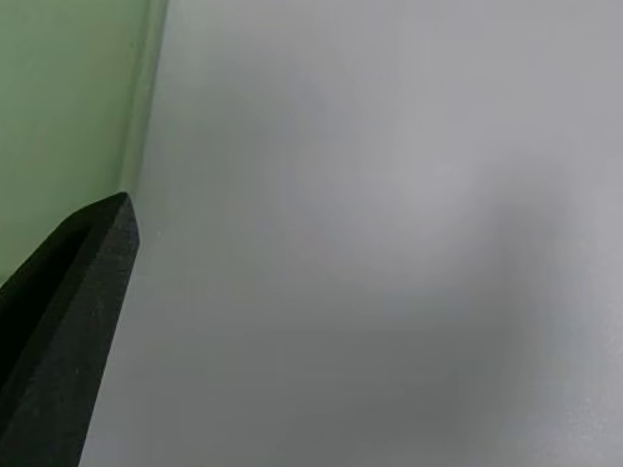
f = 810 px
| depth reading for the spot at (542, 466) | 20.4 cm. |
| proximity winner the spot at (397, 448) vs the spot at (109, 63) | The spot at (397, 448). |
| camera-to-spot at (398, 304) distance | 21.7 cm. |
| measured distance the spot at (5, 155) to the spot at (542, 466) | 17.1 cm. |
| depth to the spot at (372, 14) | 23.8 cm. |
